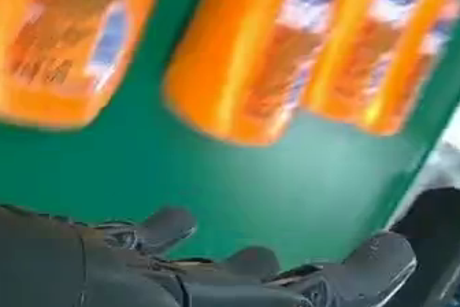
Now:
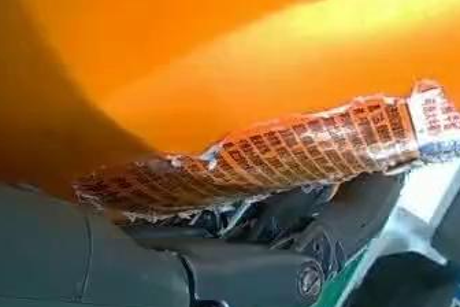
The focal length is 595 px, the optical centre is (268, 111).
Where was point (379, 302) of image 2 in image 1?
[421, 233]
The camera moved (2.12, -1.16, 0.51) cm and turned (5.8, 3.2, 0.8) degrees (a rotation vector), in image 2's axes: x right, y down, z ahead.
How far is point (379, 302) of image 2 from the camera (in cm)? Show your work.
Same point in image 1: (421, 233)
Lens distortion: small
Corrected for the turn = (421, 233) rotated by (-5.8, -3.2, -0.8) degrees = (392, 293)
Parallax in x = 392 - 379 = 13 px
Pixels from centre = 392 - 268 = 124 px
Depth = (focal length × move right - pixels from centre × move ahead) / parallax = (595 × 2.12 - 124 × 0.51) / 13 = (1261.4 - 63.24) / 13 = 1198.16 / 13 = 92.2 cm
